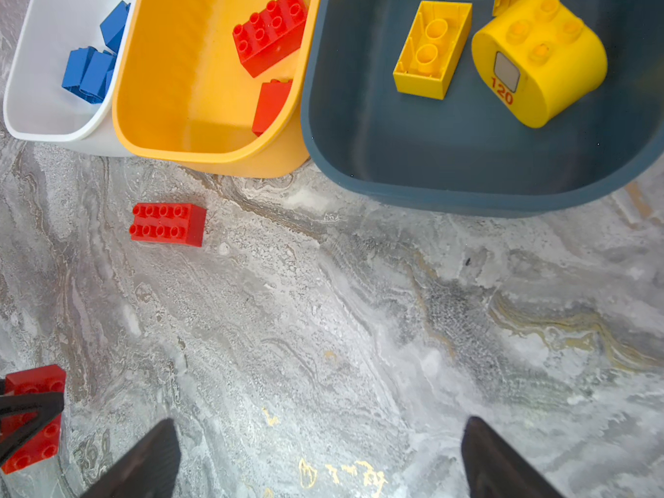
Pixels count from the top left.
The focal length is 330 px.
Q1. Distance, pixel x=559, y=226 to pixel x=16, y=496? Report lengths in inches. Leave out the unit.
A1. 20.3

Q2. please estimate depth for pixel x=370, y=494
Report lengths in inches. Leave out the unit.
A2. 8.0

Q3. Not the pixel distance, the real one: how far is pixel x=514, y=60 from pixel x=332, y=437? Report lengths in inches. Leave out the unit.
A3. 9.1

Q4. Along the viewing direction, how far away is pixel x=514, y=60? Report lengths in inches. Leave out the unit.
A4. 6.8

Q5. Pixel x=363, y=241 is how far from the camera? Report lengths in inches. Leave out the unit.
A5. 9.0

